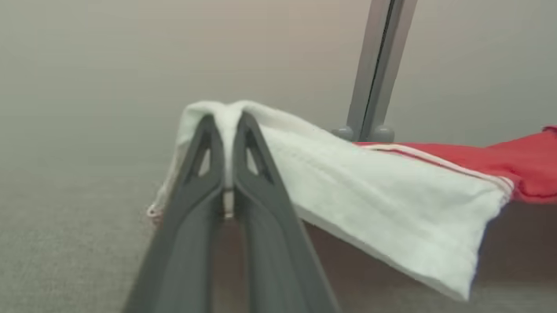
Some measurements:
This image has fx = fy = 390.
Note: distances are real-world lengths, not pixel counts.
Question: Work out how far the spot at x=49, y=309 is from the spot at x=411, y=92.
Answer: It comes to 58 centimeters.

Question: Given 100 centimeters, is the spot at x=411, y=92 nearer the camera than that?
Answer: yes

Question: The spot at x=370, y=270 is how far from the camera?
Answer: Somewhere near 25 centimeters.

